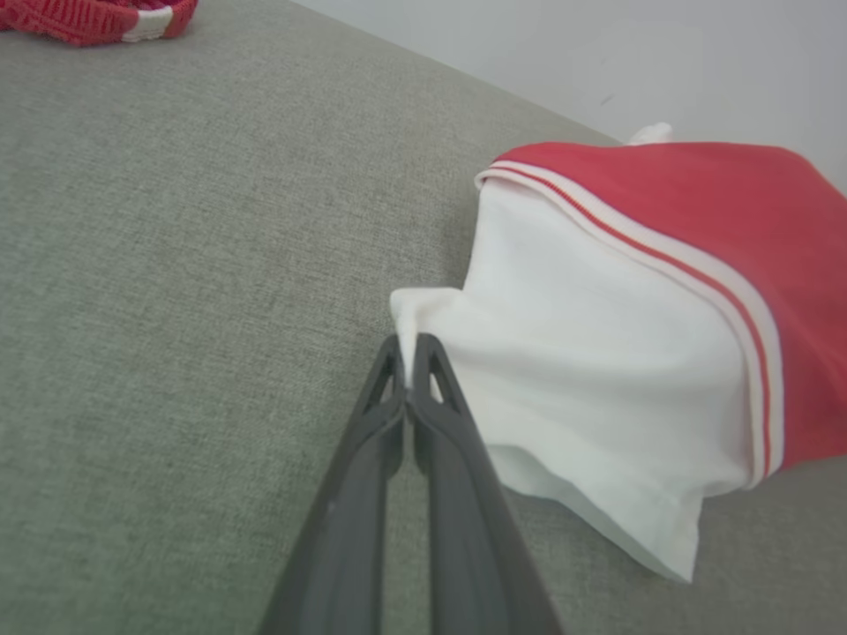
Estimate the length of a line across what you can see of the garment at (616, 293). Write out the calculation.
Actual size ≈ 16.2 cm
Edge pixels: (481, 192), (832, 454)
Apparent size = sqrt((832 - 481)^2 + (454 - 192)^2) = 438 px
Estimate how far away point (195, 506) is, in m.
0.104
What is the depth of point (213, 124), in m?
0.174
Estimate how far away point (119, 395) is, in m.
0.110
